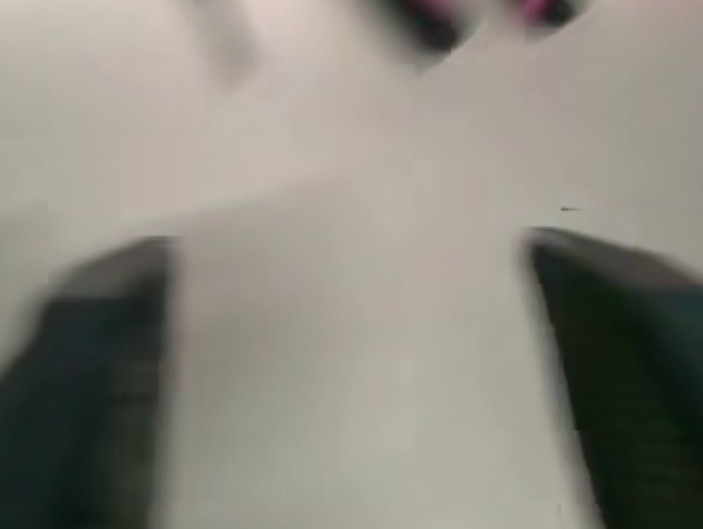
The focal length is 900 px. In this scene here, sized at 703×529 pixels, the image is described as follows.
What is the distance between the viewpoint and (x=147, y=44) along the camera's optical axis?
17.4cm

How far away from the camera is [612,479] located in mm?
87

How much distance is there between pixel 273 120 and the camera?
175mm

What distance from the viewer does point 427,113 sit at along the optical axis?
189 millimetres

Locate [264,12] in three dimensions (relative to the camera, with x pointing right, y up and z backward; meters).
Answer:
(-0.018, 0.054, -0.188)

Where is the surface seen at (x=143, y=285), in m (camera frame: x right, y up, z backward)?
(-0.020, -0.002, -0.086)

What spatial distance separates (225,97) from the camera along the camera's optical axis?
0.571 ft

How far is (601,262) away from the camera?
9.2 centimetres

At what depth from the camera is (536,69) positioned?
0.207 m

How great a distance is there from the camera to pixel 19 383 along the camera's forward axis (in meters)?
0.070

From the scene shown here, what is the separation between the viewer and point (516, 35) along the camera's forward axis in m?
0.210

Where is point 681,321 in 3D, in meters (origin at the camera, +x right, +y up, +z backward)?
(0.027, -0.005, -0.078)
